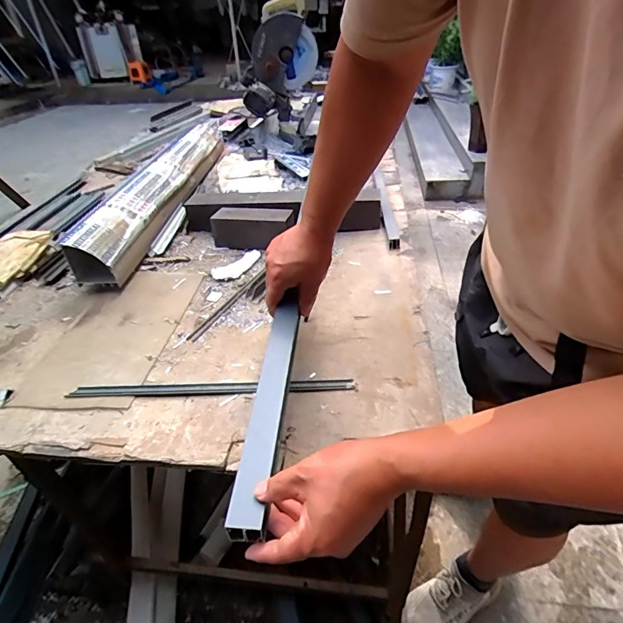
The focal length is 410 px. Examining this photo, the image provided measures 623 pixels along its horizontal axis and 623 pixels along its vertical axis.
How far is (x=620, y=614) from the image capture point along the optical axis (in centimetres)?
97.2

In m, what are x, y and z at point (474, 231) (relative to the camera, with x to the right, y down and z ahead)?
(1.017, -0.500, 2.560)

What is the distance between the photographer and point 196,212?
1115mm

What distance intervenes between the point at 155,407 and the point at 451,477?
455mm

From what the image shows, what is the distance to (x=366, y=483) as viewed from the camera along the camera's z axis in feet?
1.165

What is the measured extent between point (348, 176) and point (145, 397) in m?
0.447

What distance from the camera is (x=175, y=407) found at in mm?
621

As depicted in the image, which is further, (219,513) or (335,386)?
(219,513)

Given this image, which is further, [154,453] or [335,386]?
[335,386]

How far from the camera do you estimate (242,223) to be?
103.9 centimetres

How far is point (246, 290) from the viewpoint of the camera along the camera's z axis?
0.892m

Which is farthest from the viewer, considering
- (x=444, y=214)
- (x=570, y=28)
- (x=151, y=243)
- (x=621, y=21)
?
(x=444, y=214)

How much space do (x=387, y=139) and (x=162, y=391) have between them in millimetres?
491

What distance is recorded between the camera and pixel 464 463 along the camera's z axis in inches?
12.59

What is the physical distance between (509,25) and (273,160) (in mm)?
1420

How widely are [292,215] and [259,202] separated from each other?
120 mm

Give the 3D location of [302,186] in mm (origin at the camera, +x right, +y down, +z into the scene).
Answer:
(-31, -439, 1440)

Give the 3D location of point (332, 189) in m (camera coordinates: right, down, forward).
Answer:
(0.029, -0.168, 0.565)

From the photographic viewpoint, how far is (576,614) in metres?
0.978

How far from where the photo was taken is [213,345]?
74.2 cm

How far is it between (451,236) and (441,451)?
2413mm

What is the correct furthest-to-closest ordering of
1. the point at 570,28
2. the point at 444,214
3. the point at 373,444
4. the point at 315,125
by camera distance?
the point at 444,214 > the point at 315,125 > the point at 373,444 > the point at 570,28

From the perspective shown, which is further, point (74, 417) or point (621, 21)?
point (74, 417)
